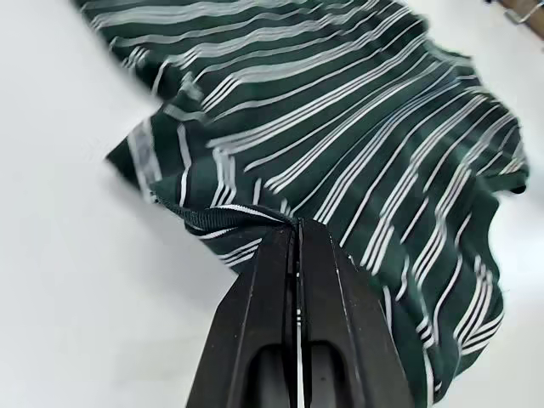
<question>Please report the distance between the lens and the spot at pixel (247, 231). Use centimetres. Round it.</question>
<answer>approx. 10 centimetres</answer>
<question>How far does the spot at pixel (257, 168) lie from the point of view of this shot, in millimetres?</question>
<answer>approx. 181 millimetres</answer>
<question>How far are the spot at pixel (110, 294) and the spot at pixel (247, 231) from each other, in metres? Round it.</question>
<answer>approx. 0.09 metres</answer>
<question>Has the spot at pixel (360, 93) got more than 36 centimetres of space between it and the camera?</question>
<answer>no</answer>
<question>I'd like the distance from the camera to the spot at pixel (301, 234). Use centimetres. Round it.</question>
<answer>approx. 8 centimetres</answer>
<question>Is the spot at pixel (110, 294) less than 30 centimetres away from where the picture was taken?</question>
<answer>yes</answer>
